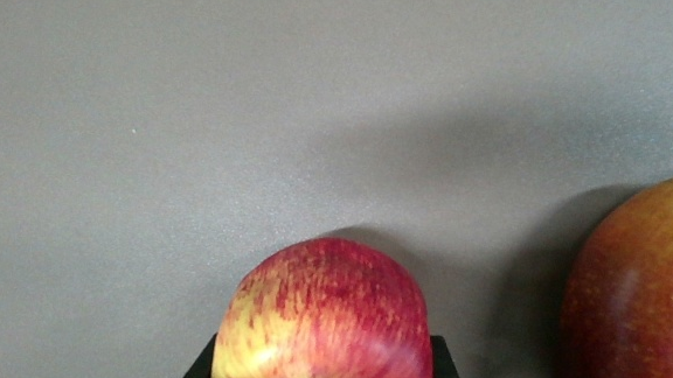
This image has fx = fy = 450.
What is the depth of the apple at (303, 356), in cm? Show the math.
Actual size ≈ 5.8 cm
Edges: (214, 356), (431, 356)
Size in pixels = 431 - 214 = 217 px
Distance = focal length × actual size / size in pixels = 450 × 5.8 / 217 = 12.0 cm
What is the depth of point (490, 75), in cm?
17.2
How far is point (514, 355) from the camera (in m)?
0.172
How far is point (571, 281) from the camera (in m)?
0.148
